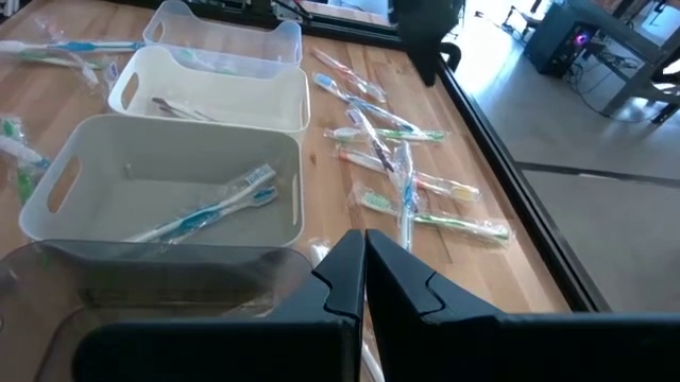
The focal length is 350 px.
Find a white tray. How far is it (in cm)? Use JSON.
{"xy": [187, 32], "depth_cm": 52.0}
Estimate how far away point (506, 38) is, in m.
3.587
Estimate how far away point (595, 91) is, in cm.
297.5
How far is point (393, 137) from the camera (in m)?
0.517
